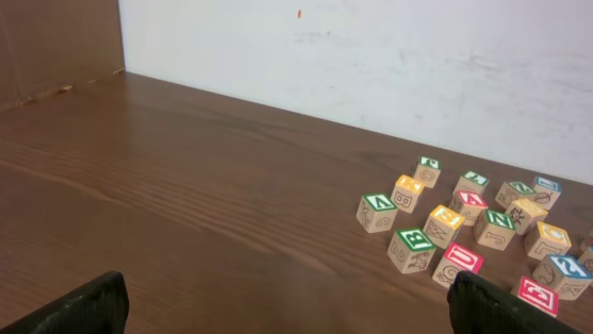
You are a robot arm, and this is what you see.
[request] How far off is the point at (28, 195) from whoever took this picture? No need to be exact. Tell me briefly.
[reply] 345 millimetres, roughly.
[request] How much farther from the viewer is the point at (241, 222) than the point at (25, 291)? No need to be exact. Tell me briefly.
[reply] The point at (241, 222) is farther by 104 millimetres.
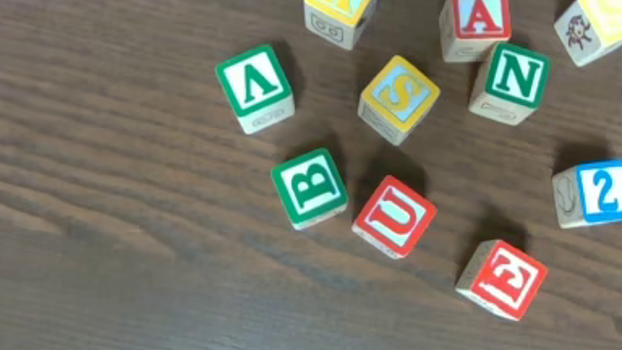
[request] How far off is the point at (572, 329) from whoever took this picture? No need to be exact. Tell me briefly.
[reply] 268 millimetres, roughly.
